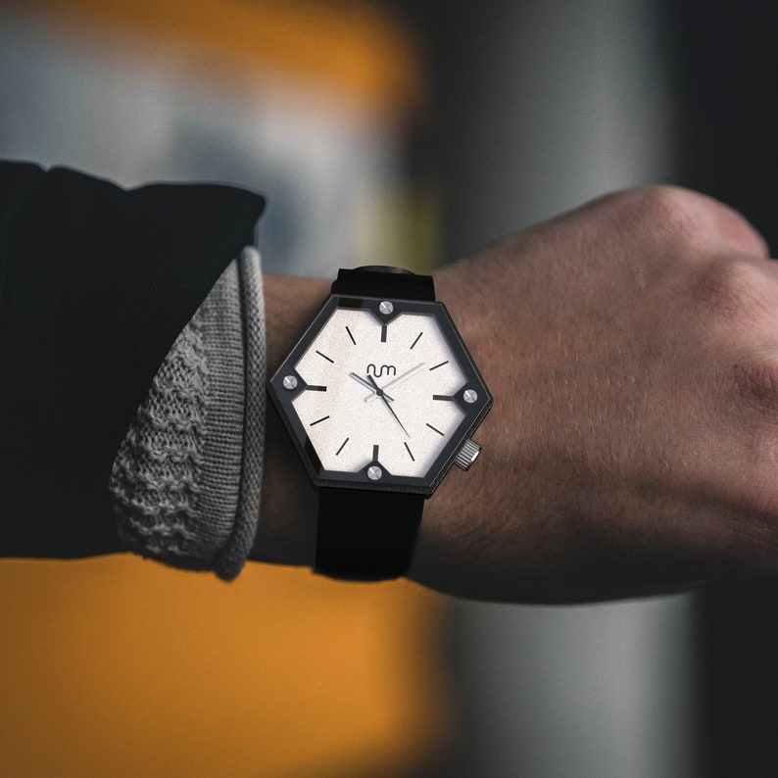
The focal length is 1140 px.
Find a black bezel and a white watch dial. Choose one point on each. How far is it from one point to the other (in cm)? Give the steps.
Black bezel: at (387, 477), depth: about 22.3 cm
White watch dial: at (379, 392), depth: about 22.7 cm
Difference across the image: about 1.7 cm
Depth difference = 22.7 - 22.3 = 0.4 cm
Straight-line distance = sqrt(difference across the image^2 + depth difference^2) = sqrt(1.7^2 + 0.4^2) = 1.7 cm
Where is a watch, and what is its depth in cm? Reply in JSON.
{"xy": [379, 415], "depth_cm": 22.7}
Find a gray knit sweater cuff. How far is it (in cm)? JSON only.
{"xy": [201, 436], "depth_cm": 22.7}
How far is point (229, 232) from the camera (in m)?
0.235
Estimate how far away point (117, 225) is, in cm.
23.3
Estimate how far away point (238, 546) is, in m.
0.234
